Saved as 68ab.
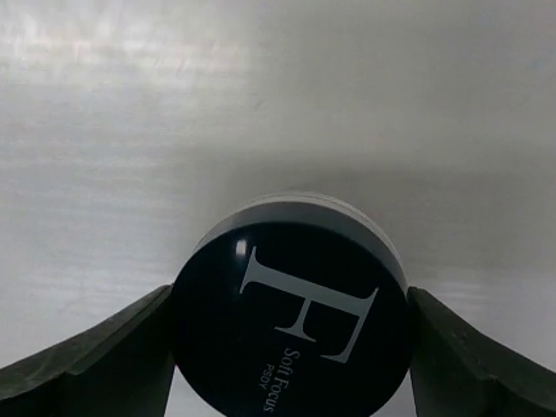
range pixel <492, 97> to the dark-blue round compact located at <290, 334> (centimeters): 9.9
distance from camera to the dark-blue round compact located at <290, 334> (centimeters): 12.9
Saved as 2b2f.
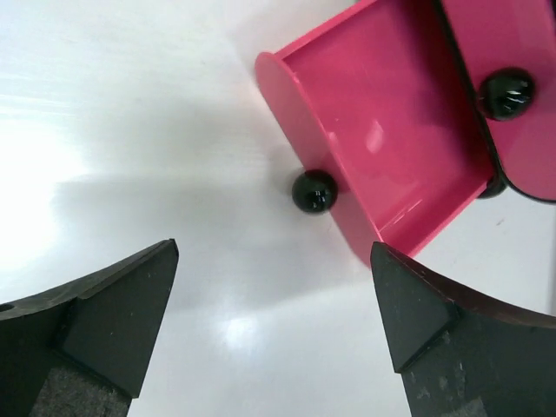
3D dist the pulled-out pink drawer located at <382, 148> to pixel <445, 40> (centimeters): 8.3
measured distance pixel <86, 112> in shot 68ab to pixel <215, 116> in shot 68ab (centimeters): 4.0
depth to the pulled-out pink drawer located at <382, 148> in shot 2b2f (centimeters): 26.5
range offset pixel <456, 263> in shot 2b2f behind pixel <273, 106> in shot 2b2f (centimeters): 12.5
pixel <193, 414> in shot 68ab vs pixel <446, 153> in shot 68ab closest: pixel <446, 153> in shot 68ab
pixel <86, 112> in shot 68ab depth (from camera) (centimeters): 16.5
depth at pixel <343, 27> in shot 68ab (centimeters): 15.7
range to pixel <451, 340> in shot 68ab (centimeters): 9.9
